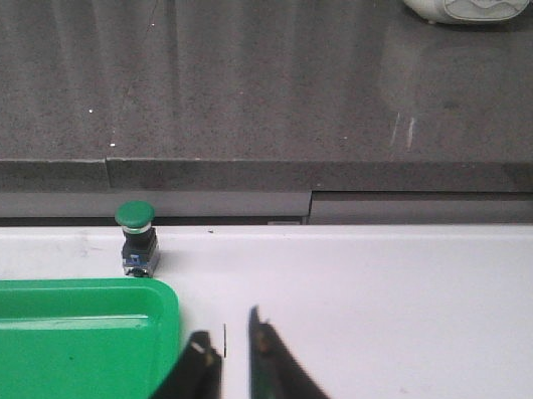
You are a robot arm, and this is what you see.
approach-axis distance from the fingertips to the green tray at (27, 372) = 10.2in
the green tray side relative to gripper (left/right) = left
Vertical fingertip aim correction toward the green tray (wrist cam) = down
